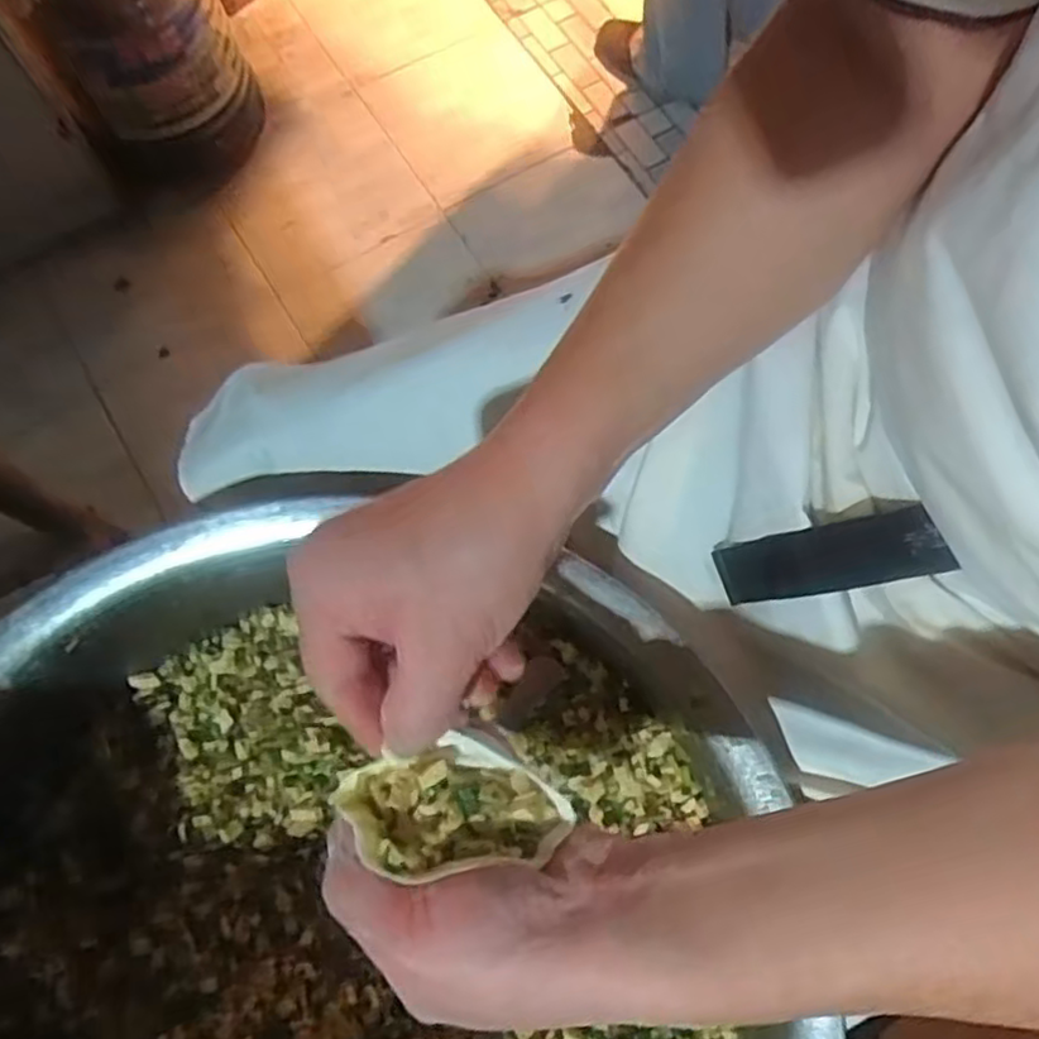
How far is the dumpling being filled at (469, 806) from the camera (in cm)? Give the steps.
Edges: (340, 822), (558, 789)
Actual size: about 8.2 cm
Apparent size = sqrt((558 - 340)^2 + (822 - 789)^2) = 220 px
Focal length: about 810 px
Depth = focal length * actual size / apparent size = 810 * 8.2 / 220 = 30.2 cm
